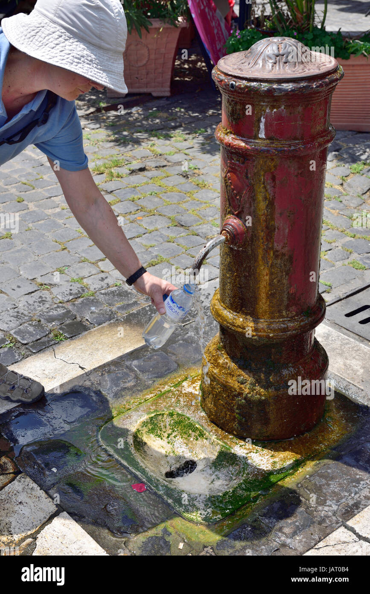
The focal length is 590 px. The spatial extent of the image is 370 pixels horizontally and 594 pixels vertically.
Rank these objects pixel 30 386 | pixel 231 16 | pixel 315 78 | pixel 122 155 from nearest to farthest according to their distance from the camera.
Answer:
1. pixel 315 78
2. pixel 30 386
3. pixel 122 155
4. pixel 231 16

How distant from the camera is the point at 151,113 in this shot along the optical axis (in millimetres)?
7168

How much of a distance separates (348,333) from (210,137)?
357 cm

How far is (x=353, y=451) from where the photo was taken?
2.74m

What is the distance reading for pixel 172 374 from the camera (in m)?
3.28

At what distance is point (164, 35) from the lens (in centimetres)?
738

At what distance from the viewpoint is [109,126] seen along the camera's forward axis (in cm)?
684

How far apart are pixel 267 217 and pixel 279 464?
3.67 ft

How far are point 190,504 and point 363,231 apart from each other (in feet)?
9.70

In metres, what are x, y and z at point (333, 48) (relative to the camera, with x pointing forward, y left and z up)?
(6.05, -1.52, 2.54)

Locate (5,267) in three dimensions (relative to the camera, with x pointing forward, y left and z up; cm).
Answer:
(438, 133, 22)

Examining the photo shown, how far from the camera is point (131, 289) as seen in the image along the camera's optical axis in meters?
4.14

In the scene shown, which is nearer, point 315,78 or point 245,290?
point 315,78

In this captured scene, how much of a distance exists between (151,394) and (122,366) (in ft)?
0.98

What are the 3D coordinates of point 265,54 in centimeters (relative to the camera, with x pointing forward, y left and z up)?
(225, -31, 92)

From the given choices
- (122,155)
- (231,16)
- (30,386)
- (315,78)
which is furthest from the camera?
(231,16)

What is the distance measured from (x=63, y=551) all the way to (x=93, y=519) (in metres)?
0.19

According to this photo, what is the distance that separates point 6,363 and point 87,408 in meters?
0.68

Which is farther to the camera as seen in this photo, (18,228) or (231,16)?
(231,16)

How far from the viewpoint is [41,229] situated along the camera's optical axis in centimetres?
486

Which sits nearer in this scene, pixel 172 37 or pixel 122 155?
pixel 122 155

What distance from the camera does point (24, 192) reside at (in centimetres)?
543

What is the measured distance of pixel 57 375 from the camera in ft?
10.8
